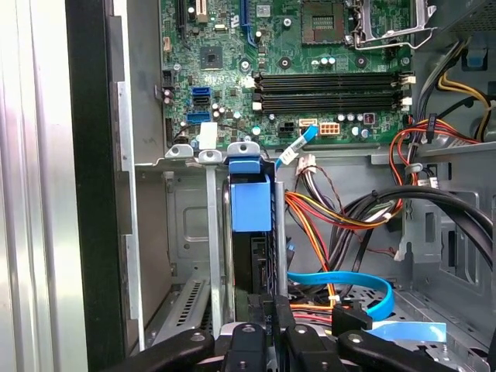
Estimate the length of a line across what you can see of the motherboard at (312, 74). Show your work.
Physical size ≈ 24.1 cm
Edge pixels: (162, 74), (411, 74)
Size in pixels = 411 - 162 = 249 px
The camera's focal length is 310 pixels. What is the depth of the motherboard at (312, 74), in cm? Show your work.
Depth = focal length * physical size / size in pixels = 310 * 24.1 / 249 = 30.0 cm
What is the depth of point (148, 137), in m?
0.26
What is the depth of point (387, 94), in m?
0.30
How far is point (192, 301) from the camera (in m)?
0.26
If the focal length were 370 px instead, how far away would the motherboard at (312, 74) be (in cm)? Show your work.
Depth = focal length * physical size / size in pixels = 370 * 24.1 / 249 = 35.8 cm
